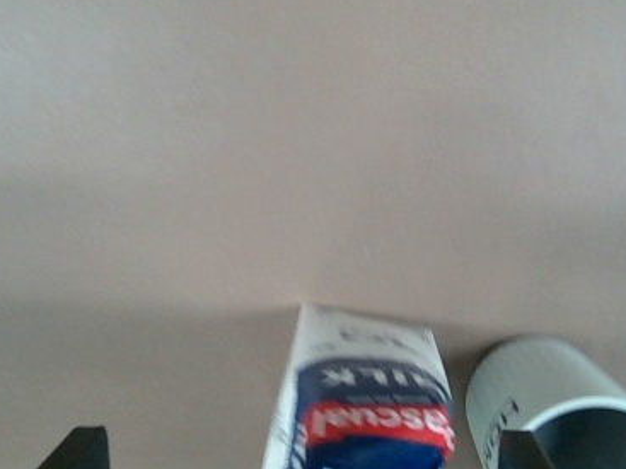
Please give distance of pixel (544, 415) from pixel (135, 324).
A) 22.5cm
B) 10.8cm

A

Please give distance of pixel (263, 399) from pixel (255, 50).
A) 34.7cm
B) 19.5cm

B

Please give distance of pixel (389, 19) from pixel (266, 178).
A) 19.5cm
B) 64.5cm
C) 10.7cm
D) 35.5cm

C

How much deeper does pixel (389, 19) sit in the image than pixel (544, 415)?
A) 7.3cm
B) 2.2cm
C) 13.3cm
D) 4.0cm

A

Is pixel (135, 324) set back farther from the camera than pixel (318, 353)?
A) No
B) Yes

B

